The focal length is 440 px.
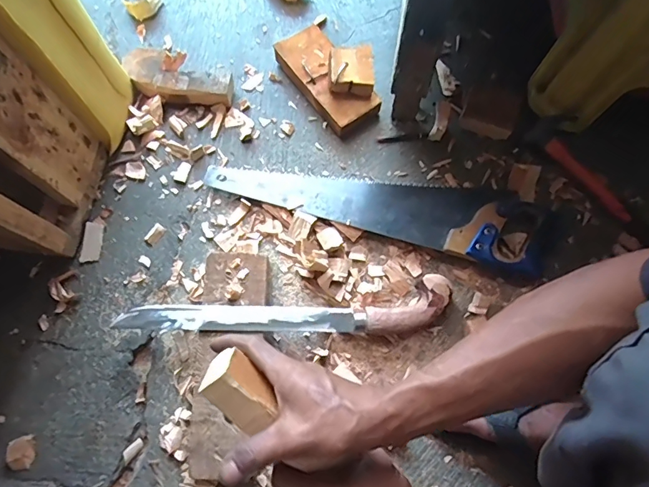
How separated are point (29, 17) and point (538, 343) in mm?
591

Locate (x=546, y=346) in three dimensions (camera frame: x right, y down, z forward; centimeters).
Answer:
(16.2, 7.6, 32.4)

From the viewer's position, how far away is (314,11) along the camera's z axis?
733 mm

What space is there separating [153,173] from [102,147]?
7.6 centimetres

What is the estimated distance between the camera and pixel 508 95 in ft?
2.263

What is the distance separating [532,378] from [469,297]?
27.3 cm

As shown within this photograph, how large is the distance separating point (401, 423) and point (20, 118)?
0.491 meters

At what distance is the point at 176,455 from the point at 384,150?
0.497m

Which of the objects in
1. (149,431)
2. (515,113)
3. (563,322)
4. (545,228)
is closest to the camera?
(563,322)

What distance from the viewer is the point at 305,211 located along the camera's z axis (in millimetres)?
621

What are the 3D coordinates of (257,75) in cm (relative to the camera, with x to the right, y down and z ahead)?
(-10.5, -26.3, 69.5)

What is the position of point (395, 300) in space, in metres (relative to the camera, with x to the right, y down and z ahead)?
(0.096, 0.077, 0.602)

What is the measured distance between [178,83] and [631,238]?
0.686 meters

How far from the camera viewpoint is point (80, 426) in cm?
56.1

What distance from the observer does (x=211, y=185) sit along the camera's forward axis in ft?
2.101

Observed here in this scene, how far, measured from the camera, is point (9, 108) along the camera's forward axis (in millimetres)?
459

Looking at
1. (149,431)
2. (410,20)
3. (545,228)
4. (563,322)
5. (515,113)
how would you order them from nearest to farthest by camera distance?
1. (563,322)
2. (410,20)
3. (149,431)
4. (545,228)
5. (515,113)

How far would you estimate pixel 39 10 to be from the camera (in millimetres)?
486

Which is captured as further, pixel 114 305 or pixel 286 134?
pixel 286 134

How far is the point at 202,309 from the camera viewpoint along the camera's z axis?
0.573 metres

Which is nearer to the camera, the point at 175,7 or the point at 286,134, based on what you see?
the point at 286,134

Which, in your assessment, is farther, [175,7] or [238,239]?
[175,7]

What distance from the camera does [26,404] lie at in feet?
1.860
